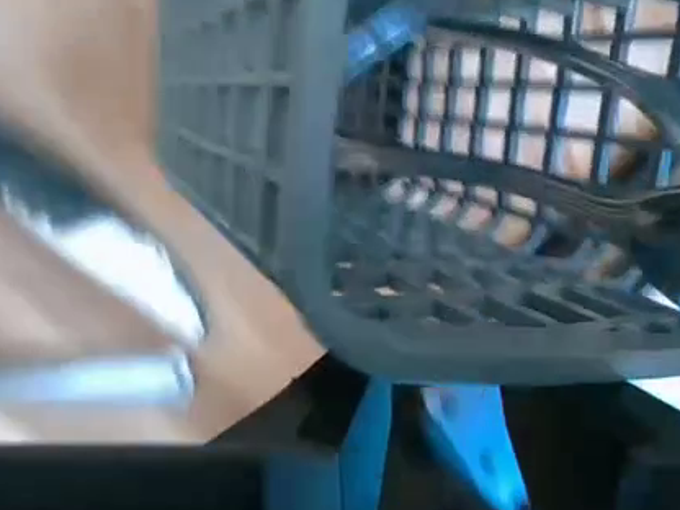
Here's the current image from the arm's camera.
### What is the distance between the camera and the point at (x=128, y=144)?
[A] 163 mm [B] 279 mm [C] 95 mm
A

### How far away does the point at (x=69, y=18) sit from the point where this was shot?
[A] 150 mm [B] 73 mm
A

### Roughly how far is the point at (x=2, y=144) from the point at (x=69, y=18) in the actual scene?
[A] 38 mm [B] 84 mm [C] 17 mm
A

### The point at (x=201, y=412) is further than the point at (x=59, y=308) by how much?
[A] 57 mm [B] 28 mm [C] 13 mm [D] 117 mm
B

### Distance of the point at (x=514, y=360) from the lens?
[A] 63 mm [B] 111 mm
A

